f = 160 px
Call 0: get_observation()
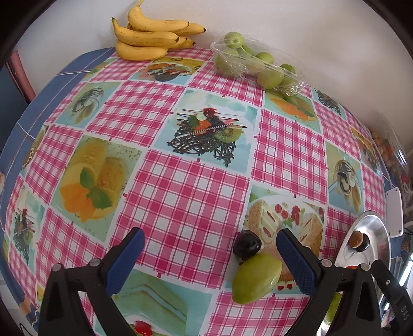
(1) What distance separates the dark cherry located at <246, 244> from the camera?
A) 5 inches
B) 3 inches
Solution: A
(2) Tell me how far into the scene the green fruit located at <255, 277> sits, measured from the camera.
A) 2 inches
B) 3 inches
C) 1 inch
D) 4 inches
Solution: D
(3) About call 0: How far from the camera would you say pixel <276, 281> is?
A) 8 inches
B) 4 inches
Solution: B
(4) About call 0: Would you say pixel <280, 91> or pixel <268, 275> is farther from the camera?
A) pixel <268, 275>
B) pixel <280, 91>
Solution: B
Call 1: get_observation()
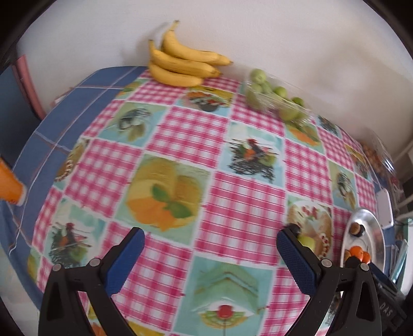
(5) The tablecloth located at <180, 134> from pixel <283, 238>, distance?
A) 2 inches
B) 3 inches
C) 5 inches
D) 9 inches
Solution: D
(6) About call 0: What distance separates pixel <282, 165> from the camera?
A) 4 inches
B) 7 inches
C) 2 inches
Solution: B
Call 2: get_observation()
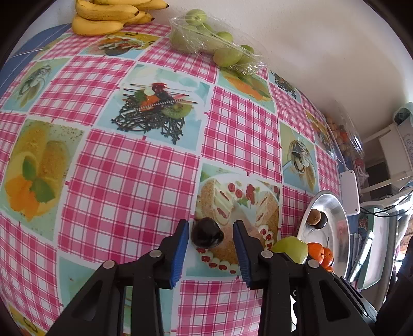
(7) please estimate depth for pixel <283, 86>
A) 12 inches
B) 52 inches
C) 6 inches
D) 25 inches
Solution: A
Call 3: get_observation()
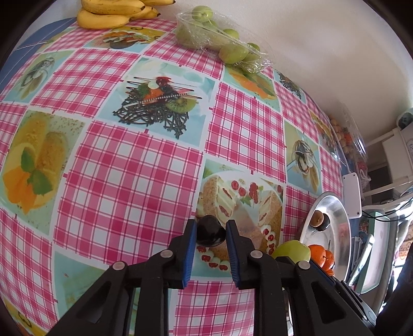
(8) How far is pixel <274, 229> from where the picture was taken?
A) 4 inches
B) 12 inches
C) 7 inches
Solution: C
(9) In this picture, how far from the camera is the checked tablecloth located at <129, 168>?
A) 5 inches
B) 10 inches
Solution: A
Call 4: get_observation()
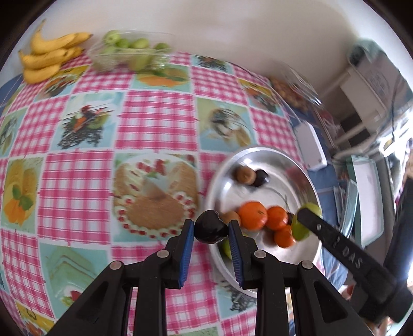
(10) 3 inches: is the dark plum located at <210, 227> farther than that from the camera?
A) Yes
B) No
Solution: A
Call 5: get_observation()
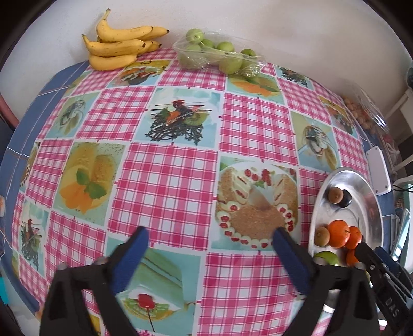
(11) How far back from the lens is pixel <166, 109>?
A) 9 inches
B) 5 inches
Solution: A
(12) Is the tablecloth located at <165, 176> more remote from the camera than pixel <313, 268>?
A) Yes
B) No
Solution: A
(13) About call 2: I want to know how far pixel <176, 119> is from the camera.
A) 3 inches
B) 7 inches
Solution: B
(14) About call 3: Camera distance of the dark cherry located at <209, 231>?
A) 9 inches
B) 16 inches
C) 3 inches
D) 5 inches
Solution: D
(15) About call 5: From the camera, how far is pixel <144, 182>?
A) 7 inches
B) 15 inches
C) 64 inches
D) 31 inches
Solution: A
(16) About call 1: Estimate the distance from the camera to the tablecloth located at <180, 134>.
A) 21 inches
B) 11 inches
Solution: B
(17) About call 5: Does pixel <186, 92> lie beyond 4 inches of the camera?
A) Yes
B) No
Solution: A
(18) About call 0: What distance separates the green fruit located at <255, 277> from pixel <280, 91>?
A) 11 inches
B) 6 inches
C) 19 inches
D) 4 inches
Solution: A
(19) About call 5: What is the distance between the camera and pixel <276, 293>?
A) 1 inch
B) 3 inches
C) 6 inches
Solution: C
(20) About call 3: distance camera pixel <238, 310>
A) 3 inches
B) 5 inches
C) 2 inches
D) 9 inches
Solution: B
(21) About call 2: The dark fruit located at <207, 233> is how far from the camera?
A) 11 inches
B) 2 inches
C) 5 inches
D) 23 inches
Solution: C
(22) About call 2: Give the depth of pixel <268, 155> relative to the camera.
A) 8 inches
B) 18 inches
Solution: A
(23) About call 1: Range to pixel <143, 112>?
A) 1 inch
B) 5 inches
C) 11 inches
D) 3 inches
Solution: C
